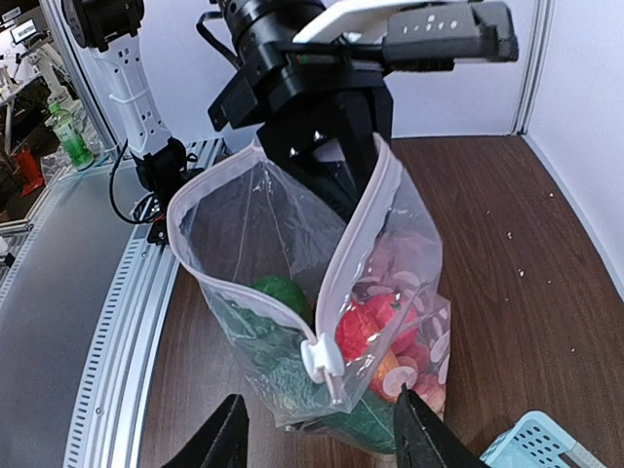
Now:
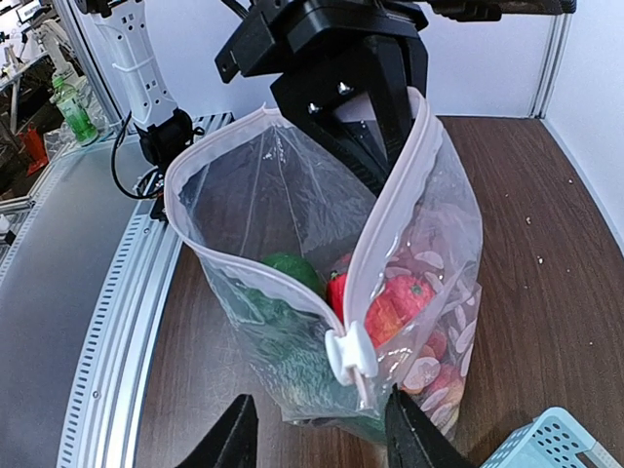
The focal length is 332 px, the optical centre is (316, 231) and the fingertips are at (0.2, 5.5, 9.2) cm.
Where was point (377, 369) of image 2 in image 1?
[343, 370]
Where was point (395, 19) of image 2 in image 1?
[362, 70]
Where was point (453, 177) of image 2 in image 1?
[411, 211]
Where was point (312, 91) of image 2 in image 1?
[292, 137]
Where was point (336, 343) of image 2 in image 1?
[310, 350]
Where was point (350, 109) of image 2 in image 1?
[326, 151]
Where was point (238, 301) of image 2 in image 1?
[233, 319]
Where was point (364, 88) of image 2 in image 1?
[334, 136]
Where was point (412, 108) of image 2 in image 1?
[376, 152]
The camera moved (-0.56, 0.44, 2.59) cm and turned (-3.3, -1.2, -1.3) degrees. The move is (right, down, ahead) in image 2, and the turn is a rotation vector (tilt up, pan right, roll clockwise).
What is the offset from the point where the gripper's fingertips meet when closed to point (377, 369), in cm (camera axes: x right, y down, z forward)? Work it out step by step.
Same point in image 1: (343, 370)
Lens distortion: small
Corrected for the turn = (343, 370) rotated by (3.3, 1.2, 1.3) degrees = (346, 349)
Shift in x = 346 - 377 = -31 px
Pixels from centre = 346 - 316 = 30 px
Depth = (focal length * move right - pixels from centre * move ahead) / shift = (332 * (-0.56) - 30 * 2.59) / (-31) = (-185.92 - 77.7) / (-31) = -263.62 / (-31) = 8.5 cm
Right of the camera: about 1.7 cm
Down from the camera: about 3.8 cm
Offset = (right, down, depth) - fingertips = (1.7, 3.8, 8.5) - (0.2, 5.5, 9.2) = (1.5, -1.7, -0.7) cm
Is that point where the fingertips would close? maybe
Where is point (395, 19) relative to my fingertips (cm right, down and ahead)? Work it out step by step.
Same point in image 1: (362, 70)
Lens distortion: too large to triangulate
Depth: about 12.4 cm
Right of the camera: about 3.5 cm
Down from the camera: about -9.5 cm
Offset = (right, down, depth) - fingertips = (3.5, -9.5, 12.4) - (0.2, 5.5, 9.2) = (3.3, -15.0, 3.2) cm
Is that point where the fingertips would close? no
